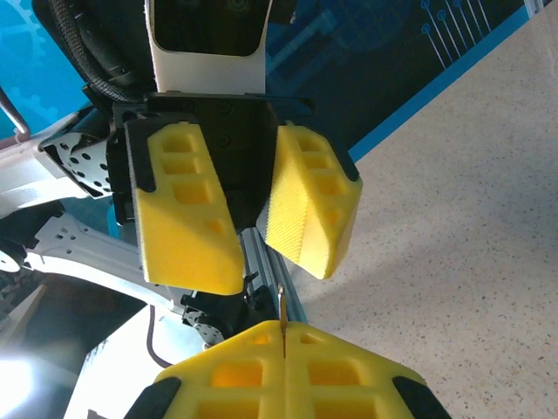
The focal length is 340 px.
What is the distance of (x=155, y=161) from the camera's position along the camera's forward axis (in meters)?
0.109

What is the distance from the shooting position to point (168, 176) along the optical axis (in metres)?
0.106

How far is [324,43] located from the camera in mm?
647

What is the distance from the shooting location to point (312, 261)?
0.115m

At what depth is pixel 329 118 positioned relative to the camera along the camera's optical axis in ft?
2.354

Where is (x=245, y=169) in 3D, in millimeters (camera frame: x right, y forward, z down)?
(-17, 167, -21)

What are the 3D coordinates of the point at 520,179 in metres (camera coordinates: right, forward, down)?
(0.296, 0.417, -0.042)

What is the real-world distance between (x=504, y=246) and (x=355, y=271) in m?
0.189

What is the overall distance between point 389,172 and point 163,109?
51.6 centimetres

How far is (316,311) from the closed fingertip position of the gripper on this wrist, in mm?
414

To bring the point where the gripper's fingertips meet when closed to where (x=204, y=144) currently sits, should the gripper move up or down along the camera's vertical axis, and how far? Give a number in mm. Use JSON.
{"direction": "up", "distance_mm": 59}

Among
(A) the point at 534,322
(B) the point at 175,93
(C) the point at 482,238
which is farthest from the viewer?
(C) the point at 482,238

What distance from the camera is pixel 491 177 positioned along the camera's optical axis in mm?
447

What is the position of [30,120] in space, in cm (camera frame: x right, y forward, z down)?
(-44.4, 59.9, -16.3)

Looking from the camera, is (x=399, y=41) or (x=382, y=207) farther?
(x=399, y=41)

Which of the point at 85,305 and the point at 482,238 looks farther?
the point at 85,305

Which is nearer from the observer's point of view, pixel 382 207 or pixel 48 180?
pixel 48 180

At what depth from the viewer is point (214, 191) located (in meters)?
0.107

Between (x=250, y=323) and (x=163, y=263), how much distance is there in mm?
391

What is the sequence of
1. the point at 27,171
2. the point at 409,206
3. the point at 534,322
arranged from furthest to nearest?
1. the point at 409,206
2. the point at 534,322
3. the point at 27,171

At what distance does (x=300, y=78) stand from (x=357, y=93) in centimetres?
12.6

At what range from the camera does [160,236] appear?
0.330 ft

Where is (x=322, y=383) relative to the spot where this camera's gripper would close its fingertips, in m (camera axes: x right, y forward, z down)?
(0.007, -0.021, 0.001)

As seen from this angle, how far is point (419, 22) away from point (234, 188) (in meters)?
0.681

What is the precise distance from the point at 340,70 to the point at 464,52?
0.904 feet

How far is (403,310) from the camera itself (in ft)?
1.322

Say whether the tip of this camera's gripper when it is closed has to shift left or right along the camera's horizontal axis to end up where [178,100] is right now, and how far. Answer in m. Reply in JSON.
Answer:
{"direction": "left", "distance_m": 0.043}
